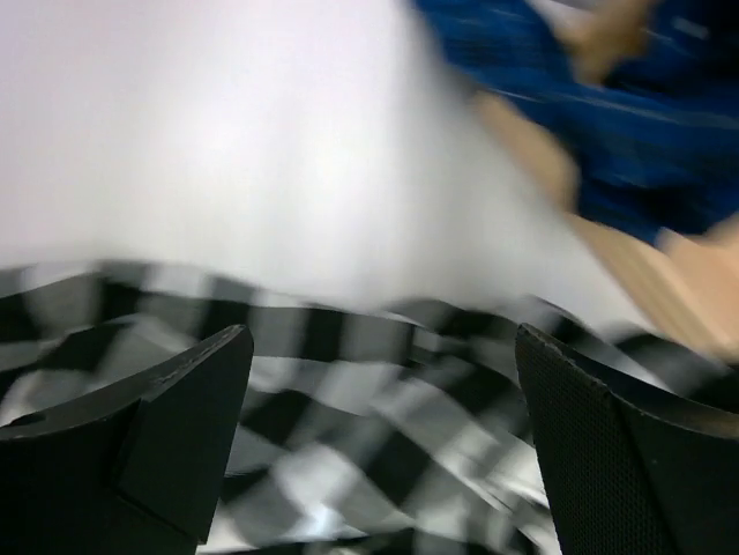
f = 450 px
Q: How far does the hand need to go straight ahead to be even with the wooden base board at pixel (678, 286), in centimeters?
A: Approximately 19 cm.
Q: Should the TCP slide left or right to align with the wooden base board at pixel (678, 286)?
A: Right.
